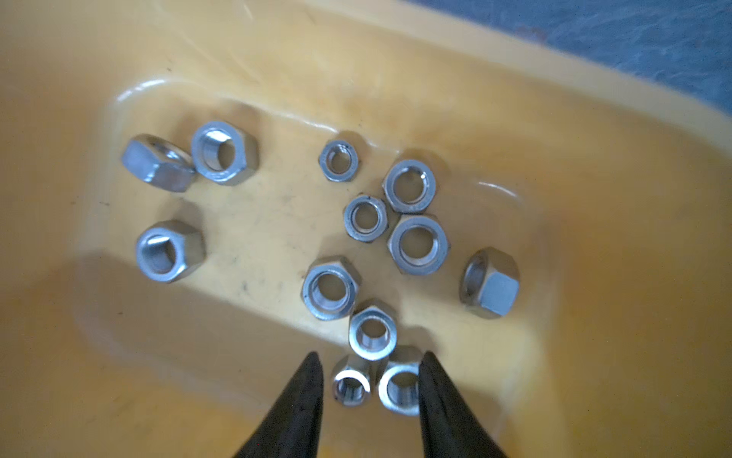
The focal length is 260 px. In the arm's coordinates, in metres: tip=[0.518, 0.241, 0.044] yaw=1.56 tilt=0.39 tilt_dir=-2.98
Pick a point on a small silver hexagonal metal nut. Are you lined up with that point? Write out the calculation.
Small silver hexagonal metal nut: pixel (349, 379)
Spot straight below the gripper: (371, 347)
Error right in the picture ≈ -0.010 m
Error up in the picture ≈ -0.019 m
Picture right, in the arm's axes = (cos(yaw), sin(yaw)) = (cos(1.56), sin(1.56)) = (0.011, 1.000)
Picture up, in the arm's axes = (-sin(yaw), cos(yaw)) = (-1.000, 0.011)
Move = error right · picture right + error up · picture up = -0.010 · (0.011, 1.000) + (-0.019) · (-1.000, 0.011) = (0.019, -0.010) m
Target = tip + move = (0.518, 0.241) + (0.019, -0.010) = (0.537, 0.231) m
Length of the move = √(0.019² + (-0.010)²) = 0.021 m
Lined up (within 0.02 m)? 0.021 ≥ 0.02, so no
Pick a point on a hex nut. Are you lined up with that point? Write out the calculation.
Hex nut: pixel (153, 159)
Spot straight below the gripper: (371, 347)
Error right in the picture ≈ -0.084 m
Error up in the picture ≈ 0.072 m
Picture right, in the arm's axes = (cos(yaw), sin(yaw)) = (cos(1.56), sin(1.56)) = (0.011, 1.000)
Picture up, in the arm's axes = (-sin(yaw), cos(yaw)) = (-1.000, 0.011)
Move = error right · picture right + error up · picture up = -0.084 · (0.011, 1.000) + 0.072 · (-1.000, 0.011) = (-0.073, -0.083) m
Target = tip + move = (0.518, 0.241) + (-0.073, -0.083) = (0.445, 0.158) m
Length of the move = √((-0.073)² + (-0.083)²) = 0.111 m
Lined up (within 0.02 m)? 0.111 ≥ 0.02, so no
